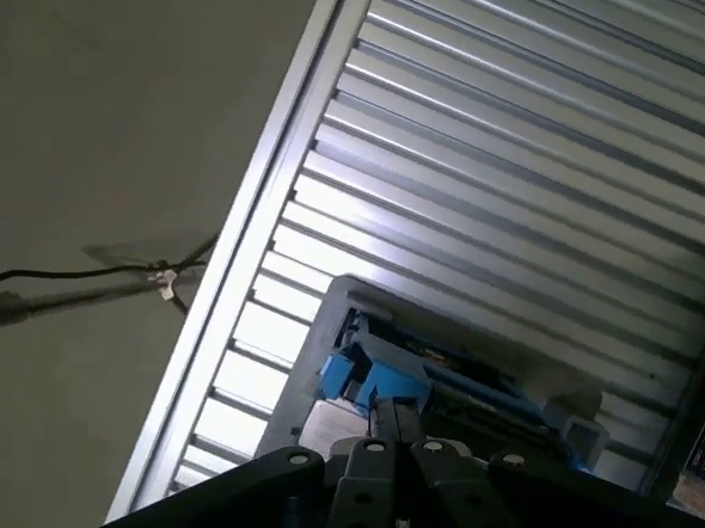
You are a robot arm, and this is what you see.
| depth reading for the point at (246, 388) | 35.0 centimetres. |
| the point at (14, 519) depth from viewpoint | 121.9 centimetres. |
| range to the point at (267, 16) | 116.6 centimetres. |
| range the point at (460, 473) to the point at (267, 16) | 127.3 centimetres. |
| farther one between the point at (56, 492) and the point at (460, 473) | The point at (56, 492). |
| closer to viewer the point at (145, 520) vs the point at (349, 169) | The point at (145, 520). |
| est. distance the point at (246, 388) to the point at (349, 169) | 18.0 centimetres. |
